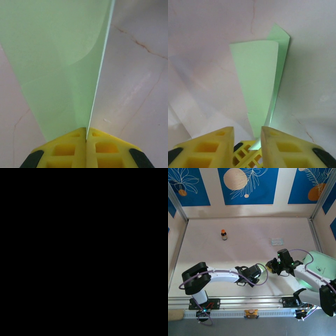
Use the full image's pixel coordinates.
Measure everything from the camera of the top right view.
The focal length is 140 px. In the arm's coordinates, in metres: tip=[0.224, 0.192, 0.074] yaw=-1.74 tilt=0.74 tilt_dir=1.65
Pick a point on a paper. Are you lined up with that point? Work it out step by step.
Paper: pixel (256, 76)
Where the gripper would land if it went straight down: (292, 88)
Error right in the image ≈ -0.045 m
Error up in the image ≈ -0.006 m (as if seen from straight overhead; perspective puts the point's pixel above the landing spot)
Image right, in the arm's axes = (cos(yaw), sin(yaw)) = (cos(-1.74), sin(-1.74)) = (-0.168, -0.986)
Image up, in the arm's axes = (-sin(yaw), cos(yaw)) = (0.986, -0.168)
Move = error right * image right + error up * image up = -0.045 * (-0.168, -0.986) + (-0.006) * (0.986, -0.168) = (0.002, 0.045) m
Target = tip + move = (0.224, 0.192) + (0.002, 0.045) = (0.226, 0.237) m
Length of the move = sqrt(0.002^2 + 0.045^2) = 0.045 m
Lined up (within 0.02 m)? 0.045 >= 0.02, so no
